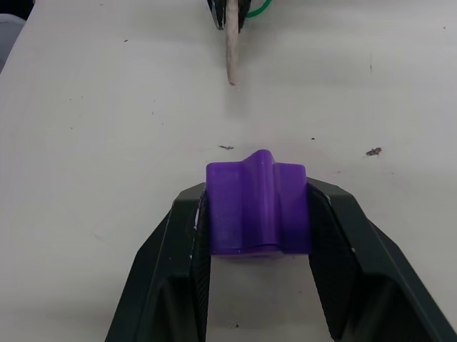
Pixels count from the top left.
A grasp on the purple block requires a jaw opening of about 3 cm.
